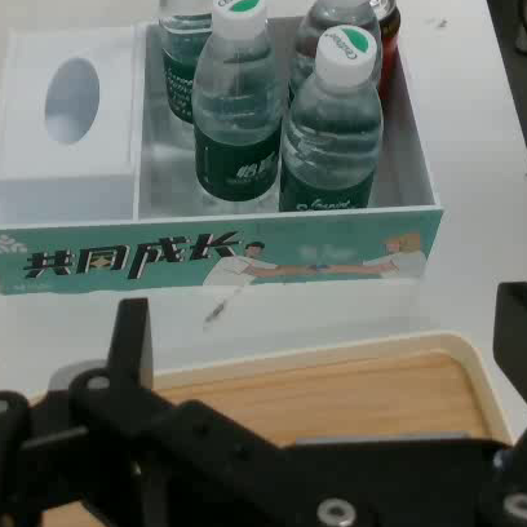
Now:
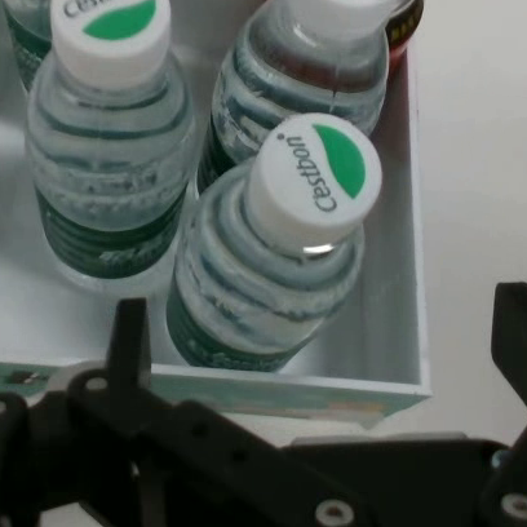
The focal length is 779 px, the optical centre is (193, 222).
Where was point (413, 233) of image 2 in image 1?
[419, 134]
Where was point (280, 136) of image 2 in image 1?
[326, 35]
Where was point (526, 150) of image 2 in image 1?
[496, 116]
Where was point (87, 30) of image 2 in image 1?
[230, 9]
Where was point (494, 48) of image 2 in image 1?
[464, 64]
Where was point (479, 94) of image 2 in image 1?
[459, 90]
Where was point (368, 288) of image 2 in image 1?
[404, 193]
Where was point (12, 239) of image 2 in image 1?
[175, 203]
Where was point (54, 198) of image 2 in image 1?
[211, 131]
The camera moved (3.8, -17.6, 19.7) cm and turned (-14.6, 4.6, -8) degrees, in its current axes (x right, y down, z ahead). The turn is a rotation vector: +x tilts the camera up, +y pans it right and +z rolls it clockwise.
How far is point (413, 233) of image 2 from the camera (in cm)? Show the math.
Match in image 1: (419, 134)
Lens distortion: small
Corrected for the turn = (419, 134) rotated by (14.6, -4.6, 8) degrees = (388, -43)
Parallax in y = -43 - 233 = -276 px
Pixels from centre = -43 - 222 = -265 px
Depth = (focal length · move down - pixels from centre · move ahead) / parallax = (779 · (-17.6) - (-265) · 19.7) / (-276) = (-13710.4 - (-5220.5)) / (-276) = -8489.9 / (-276) = 30.8 cm
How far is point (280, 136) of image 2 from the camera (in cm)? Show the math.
Match in image 1: (326, 35)
Lens distortion: small
Corrected for the turn = (326, 35) rotated by (14.6, -4.6, 8) degrees = (313, -171)
Parallax in y = -171 - 136 = -307 px
Pixels from centre = -171 - 222 = -393 px
Depth = (focal length · move down - pixels from centre · move ahead) / parallax = (779 · (-17.6) - (-393) · 19.7) / (-307) = (-13710.4 - (-7742.1)) / (-307) = -5968.3 / (-307) = 19.4 cm
